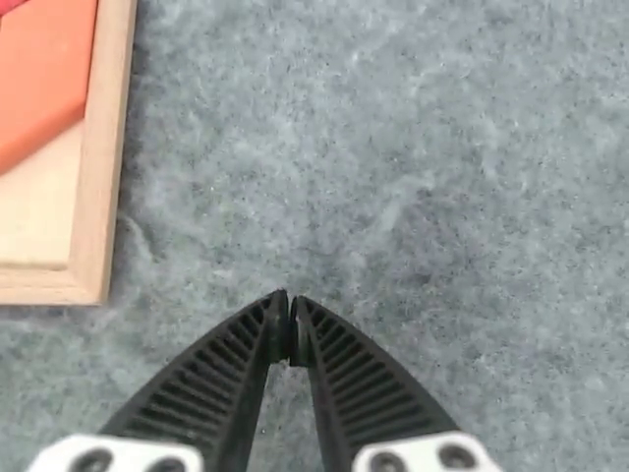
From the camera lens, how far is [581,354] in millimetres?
167

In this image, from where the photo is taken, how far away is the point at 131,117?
0.15 m

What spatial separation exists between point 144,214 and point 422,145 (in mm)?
104

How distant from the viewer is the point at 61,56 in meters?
0.14

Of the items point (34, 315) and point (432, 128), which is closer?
point (34, 315)

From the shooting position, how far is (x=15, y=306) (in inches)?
5.19

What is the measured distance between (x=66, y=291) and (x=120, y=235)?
0.02 m

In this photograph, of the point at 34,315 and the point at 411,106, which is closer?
the point at 34,315

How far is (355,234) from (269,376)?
0.06 m

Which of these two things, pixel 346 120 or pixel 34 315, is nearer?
pixel 34 315

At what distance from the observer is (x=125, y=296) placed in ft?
0.46

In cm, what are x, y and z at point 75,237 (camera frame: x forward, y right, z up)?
(13.2, -6.9, -0.2)

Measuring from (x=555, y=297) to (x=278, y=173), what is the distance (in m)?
0.12

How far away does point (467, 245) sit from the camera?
0.17 meters

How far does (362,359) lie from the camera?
0.335 feet

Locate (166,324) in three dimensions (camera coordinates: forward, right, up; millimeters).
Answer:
(140, -45, -29)

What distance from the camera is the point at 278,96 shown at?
0.16 metres

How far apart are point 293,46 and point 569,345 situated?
15.2 cm

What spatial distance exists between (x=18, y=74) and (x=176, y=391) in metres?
0.11

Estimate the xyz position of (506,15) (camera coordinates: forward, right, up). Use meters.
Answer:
(0.194, 0.085, 0.093)

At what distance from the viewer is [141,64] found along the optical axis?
6.10 inches
